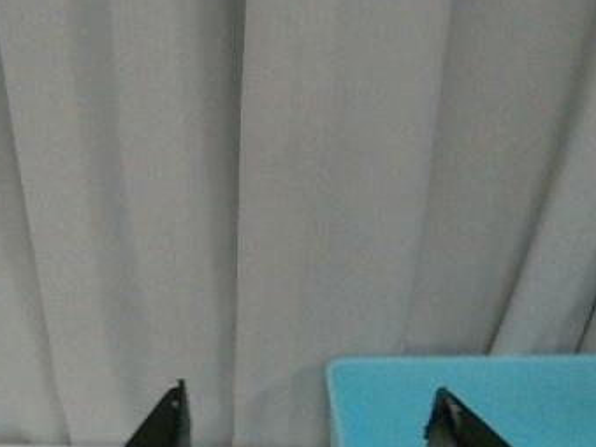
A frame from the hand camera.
Need depth of point (310, 125) from the camera. 13.8 inches
which of point (87, 370) and point (586, 129) does the camera see from farther away point (87, 370)
Who is nearer to the camera, point (338, 37) or point (43, 308)? point (338, 37)
Tell me if point (97, 250) is beyond 10 inches from the camera. yes
